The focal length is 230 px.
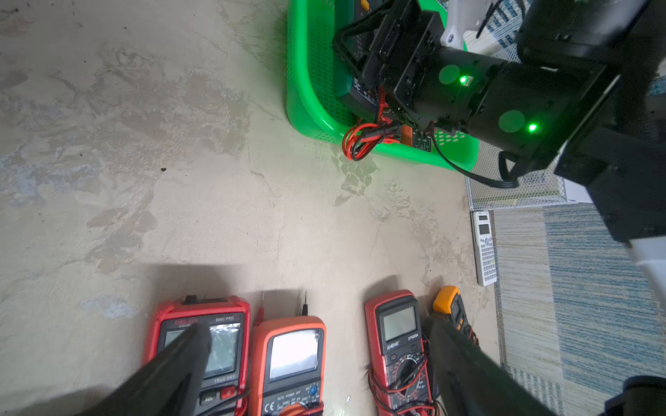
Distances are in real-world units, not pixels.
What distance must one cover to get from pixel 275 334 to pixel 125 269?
0.146 meters

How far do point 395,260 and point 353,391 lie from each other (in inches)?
7.65

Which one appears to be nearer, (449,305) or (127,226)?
(127,226)

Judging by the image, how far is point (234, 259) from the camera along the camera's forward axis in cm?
25.9

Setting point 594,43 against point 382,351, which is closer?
point 594,43

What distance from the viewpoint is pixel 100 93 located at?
21.1 centimetres

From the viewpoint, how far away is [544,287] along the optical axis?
57.8cm

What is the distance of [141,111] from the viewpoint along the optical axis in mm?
227

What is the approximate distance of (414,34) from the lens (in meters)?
0.195

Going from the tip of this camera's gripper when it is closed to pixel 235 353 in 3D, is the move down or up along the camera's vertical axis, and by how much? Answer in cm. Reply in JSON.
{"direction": "down", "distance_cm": 7.5}

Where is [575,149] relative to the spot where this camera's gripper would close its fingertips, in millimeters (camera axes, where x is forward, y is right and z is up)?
(51, 160, 81)

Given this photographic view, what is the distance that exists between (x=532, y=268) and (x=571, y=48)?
0.662 m

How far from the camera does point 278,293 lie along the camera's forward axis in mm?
283

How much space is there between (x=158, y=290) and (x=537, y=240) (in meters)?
0.804

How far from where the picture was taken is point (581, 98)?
137 mm

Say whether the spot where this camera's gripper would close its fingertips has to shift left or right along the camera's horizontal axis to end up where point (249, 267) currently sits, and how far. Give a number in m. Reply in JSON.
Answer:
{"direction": "left", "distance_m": 0.083}

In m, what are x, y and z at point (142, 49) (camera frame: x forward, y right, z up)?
(0.232, -0.180, 0.143)

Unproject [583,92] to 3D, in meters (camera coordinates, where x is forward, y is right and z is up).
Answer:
(0.135, 0.152, 0.059)

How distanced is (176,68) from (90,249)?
0.183 m

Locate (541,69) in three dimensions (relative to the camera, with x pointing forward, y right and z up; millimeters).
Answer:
(152, 144, 81)

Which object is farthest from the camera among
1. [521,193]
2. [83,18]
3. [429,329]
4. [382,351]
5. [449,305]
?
[521,193]

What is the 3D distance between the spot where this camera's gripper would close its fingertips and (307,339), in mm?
178

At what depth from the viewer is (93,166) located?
20.2 centimetres

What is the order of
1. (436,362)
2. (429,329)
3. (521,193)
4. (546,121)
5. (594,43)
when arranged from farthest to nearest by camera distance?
(521,193) > (429,329) > (546,121) > (594,43) > (436,362)

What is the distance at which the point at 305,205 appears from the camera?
318mm

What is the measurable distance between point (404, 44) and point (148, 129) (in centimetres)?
24.9

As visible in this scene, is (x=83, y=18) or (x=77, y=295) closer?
(x=77, y=295)
